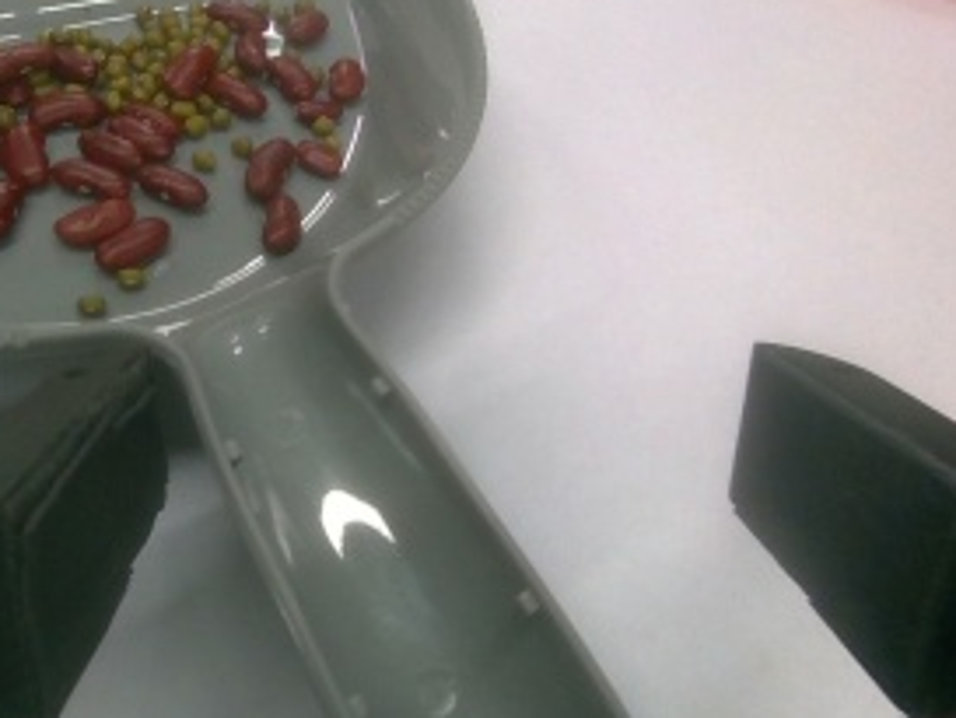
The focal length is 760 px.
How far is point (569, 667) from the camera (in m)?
0.088
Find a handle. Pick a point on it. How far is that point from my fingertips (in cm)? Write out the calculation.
Where the fingertips would meet: at (440, 390), depth: about 11.4 cm
Handle: at (453, 670), depth: about 9.1 cm
Ahead = object depth - fingertip depth = 9.1 - 11.4 = -2.3 cm
Right of the fingertips: about 0.0 cm
Down from the fingertips: about 3.2 cm
Distance = sqrt(ahead^2 + right^2 + down^2) = sqrt((-2.3)^2 + 0.0^2 + 3.2^2) = 3.9 cm
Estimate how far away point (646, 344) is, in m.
0.167
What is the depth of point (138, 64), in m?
0.179
